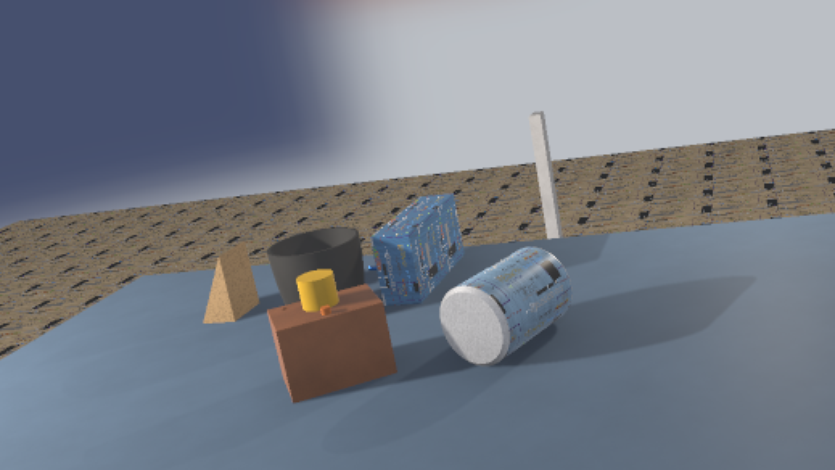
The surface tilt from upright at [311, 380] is 0°.
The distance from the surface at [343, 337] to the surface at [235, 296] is 28.8 cm.
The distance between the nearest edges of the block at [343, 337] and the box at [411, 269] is 11.5 cm.
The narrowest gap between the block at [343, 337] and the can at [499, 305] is 4.5 cm.
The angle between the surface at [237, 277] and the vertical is 0°.
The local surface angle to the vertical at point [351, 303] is 88°.
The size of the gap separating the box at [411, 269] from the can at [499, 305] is 12.5 cm.
